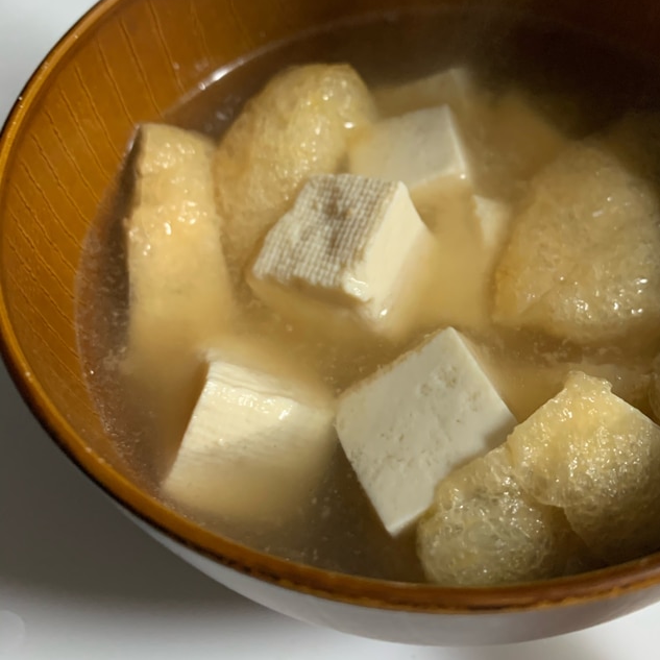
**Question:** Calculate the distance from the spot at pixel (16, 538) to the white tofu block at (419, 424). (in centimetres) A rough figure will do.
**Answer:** Just about 6 centimetres.

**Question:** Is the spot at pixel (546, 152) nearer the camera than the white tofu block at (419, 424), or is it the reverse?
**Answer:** The white tofu block at (419, 424) is the nearer one.

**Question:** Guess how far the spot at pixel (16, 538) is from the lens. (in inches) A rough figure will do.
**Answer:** It's about 7 inches away.

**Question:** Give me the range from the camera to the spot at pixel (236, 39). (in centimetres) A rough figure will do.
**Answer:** 22 centimetres or so.

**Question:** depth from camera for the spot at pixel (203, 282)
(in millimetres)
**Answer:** 194 millimetres from the camera.

